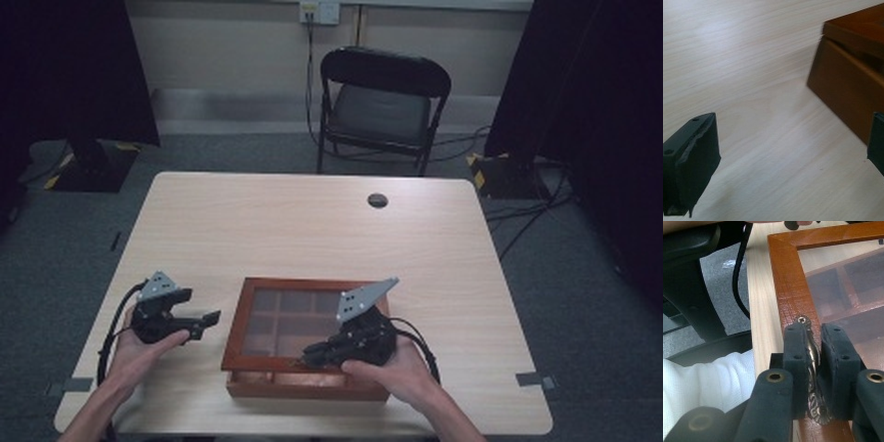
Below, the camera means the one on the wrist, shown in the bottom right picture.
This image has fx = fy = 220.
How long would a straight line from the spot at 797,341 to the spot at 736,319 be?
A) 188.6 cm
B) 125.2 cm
B
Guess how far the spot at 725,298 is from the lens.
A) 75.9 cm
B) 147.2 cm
B
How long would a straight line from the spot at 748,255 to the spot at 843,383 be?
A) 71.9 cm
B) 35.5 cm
B
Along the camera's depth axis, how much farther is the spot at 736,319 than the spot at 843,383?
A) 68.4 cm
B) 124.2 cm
B
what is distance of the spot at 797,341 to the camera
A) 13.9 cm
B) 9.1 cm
B
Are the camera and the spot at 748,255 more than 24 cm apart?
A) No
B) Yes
B
